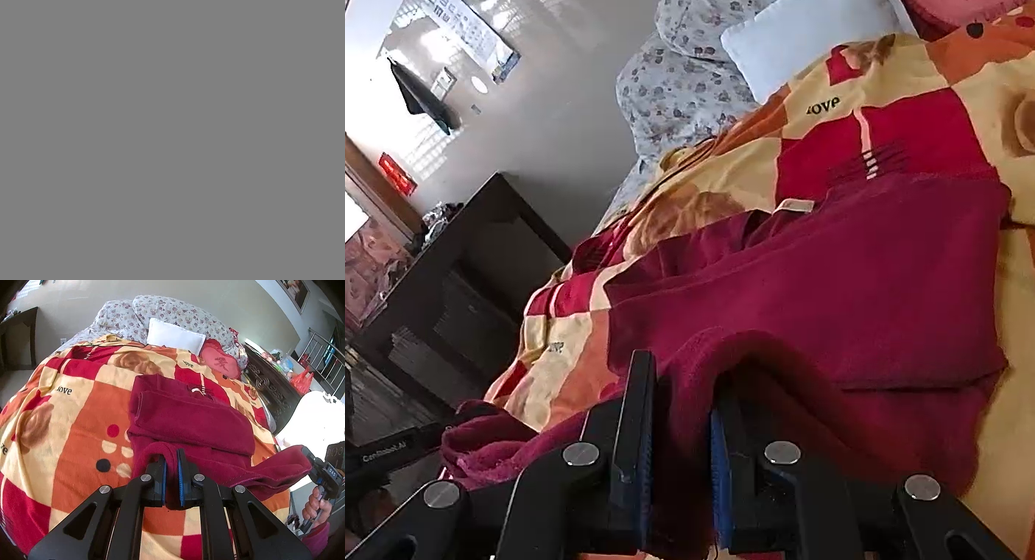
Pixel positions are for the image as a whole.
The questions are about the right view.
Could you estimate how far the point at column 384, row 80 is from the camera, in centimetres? 171.6
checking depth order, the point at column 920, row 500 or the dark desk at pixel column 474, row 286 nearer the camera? point at column 920, row 500
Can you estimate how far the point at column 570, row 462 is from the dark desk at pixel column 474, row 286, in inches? 110.3
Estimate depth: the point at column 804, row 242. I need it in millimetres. 362
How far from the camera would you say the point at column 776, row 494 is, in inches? 2.9
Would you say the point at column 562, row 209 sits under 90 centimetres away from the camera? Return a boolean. False
